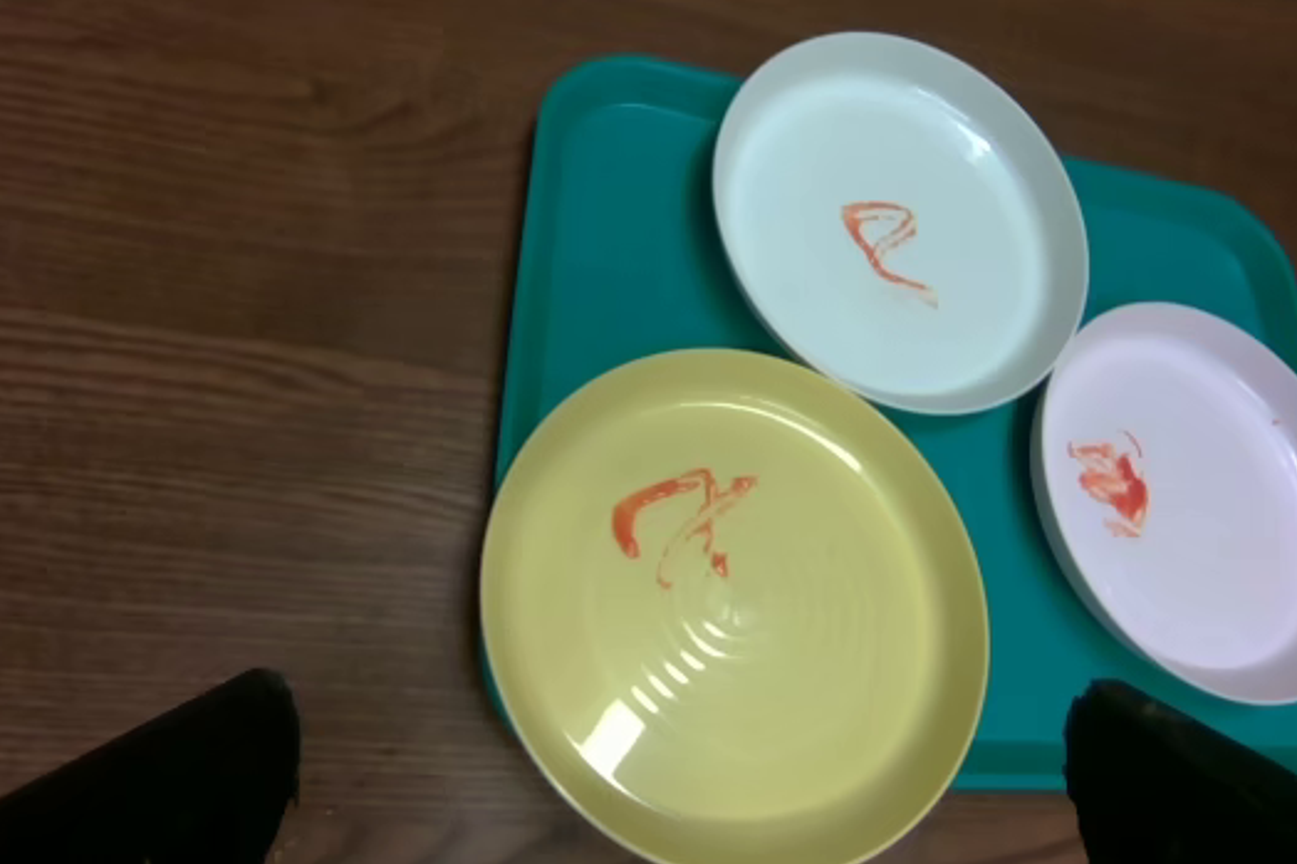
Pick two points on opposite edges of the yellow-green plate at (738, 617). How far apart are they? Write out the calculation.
True size ≈ 18.2 cm
Edge pixels: (483, 611), (986, 611)
Size in pixels = 986 − 483 = 503 px
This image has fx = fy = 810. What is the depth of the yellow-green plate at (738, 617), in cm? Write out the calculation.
Depth = focal length × true size ÷ size in pixels = 810 × 18.2 ÷ 503 = 29.3 cm
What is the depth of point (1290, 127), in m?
0.51
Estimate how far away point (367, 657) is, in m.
0.27
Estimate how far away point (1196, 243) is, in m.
0.44
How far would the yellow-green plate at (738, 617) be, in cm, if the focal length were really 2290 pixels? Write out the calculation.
Depth = focal length × true size ÷ size in pixels = 2290 × 18.2 ÷ 503 = 82.9 cm
